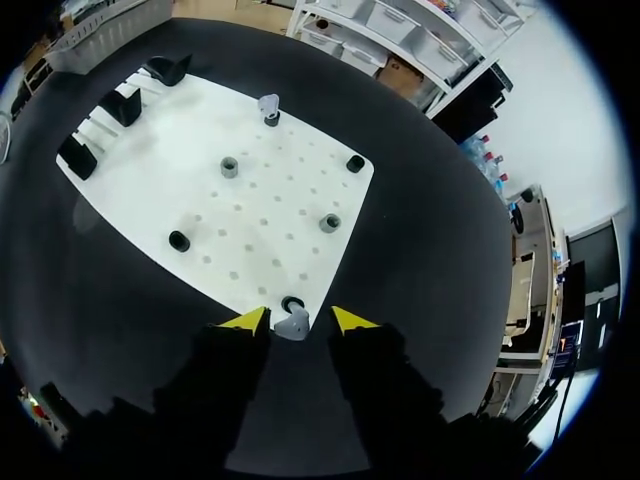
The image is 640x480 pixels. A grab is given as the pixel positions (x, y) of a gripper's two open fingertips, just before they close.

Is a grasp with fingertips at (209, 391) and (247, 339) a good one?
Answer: No

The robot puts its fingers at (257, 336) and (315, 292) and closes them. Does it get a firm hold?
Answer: Yes

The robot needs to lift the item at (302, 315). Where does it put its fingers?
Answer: [[266, 344], [307, 283]]

